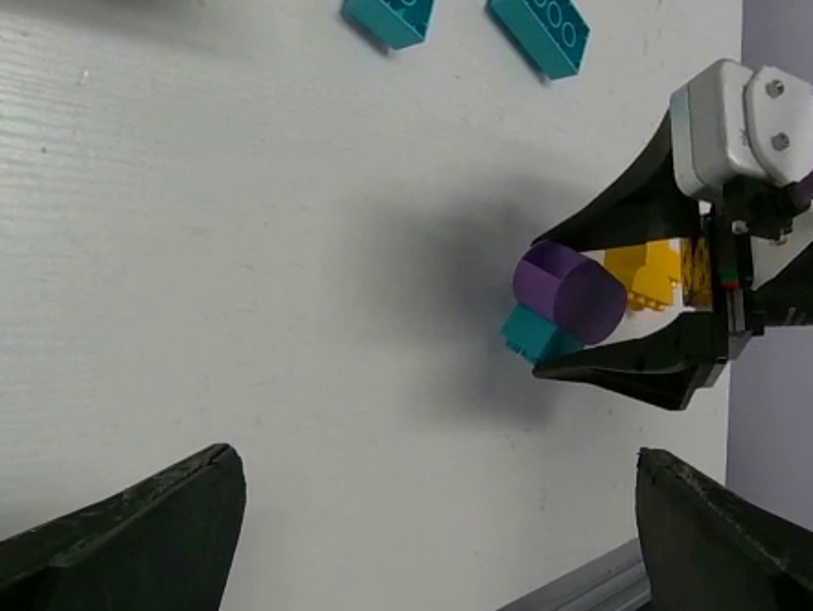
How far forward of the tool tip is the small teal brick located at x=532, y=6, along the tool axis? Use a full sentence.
The approach-axis offset between the TCP and the small teal brick located at x=532, y=6 is 31.6 centimeters.
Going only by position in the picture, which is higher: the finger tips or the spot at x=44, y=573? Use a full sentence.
The finger tips are higher in the picture.
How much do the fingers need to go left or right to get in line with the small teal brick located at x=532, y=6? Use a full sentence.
The lateral offset of the small teal brick located at x=532, y=6 from the gripper fingertips is 4.0 centimeters to the right.
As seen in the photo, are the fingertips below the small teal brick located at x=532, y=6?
Yes.
